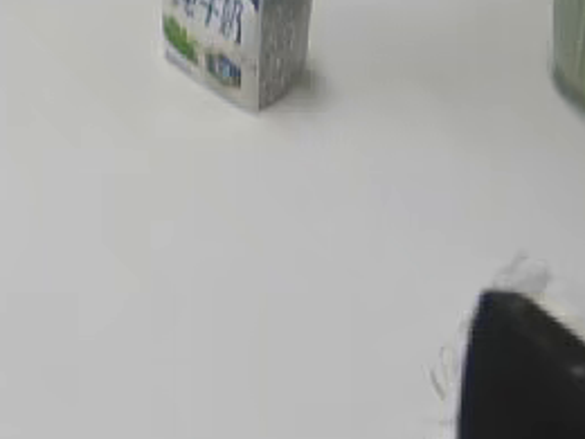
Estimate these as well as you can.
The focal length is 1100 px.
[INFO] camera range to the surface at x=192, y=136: 51cm
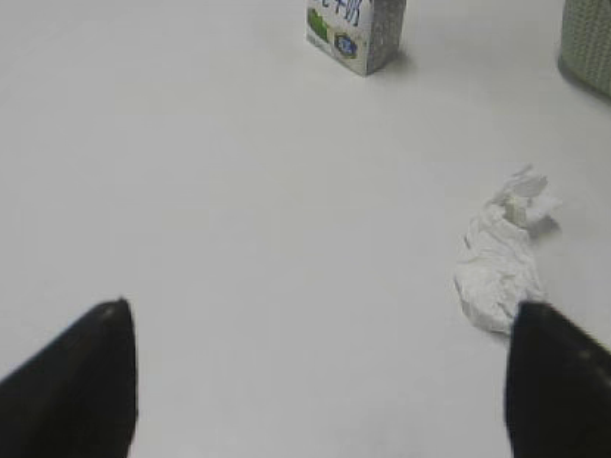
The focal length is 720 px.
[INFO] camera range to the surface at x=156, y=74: 51cm
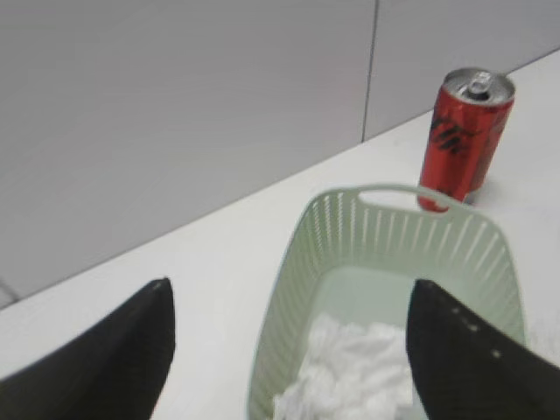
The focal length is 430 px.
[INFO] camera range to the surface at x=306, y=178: 47cm
